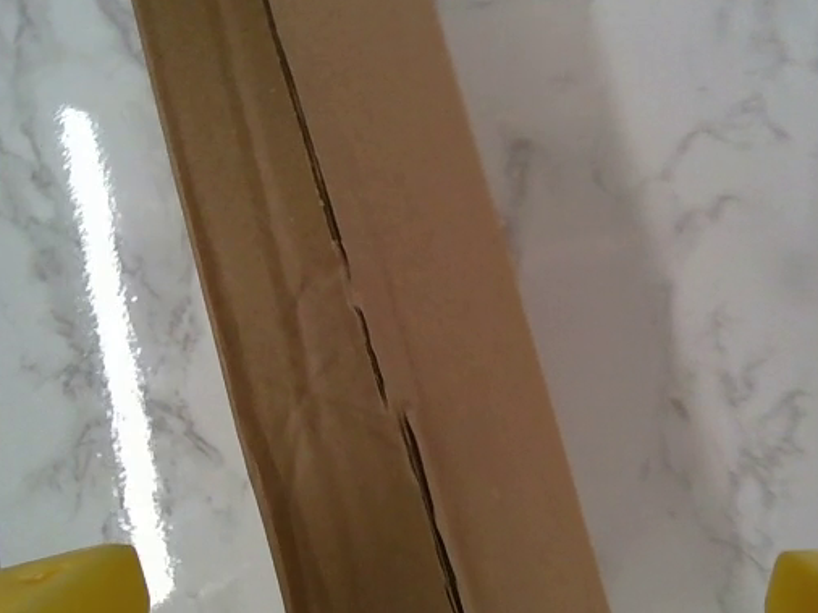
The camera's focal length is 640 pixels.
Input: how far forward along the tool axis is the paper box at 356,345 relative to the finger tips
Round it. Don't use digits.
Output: five centimetres
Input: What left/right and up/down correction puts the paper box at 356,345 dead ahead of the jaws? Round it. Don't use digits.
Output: left by two centimetres, up by one centimetre
